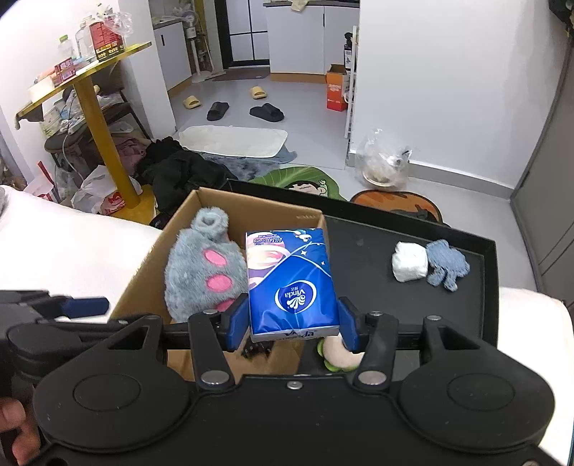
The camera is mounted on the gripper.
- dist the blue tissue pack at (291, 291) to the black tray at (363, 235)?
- 9.7 inches
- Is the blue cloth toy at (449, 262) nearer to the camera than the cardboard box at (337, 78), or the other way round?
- The blue cloth toy
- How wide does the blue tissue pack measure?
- 1.8 inches
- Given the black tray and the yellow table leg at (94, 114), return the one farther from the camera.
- The yellow table leg
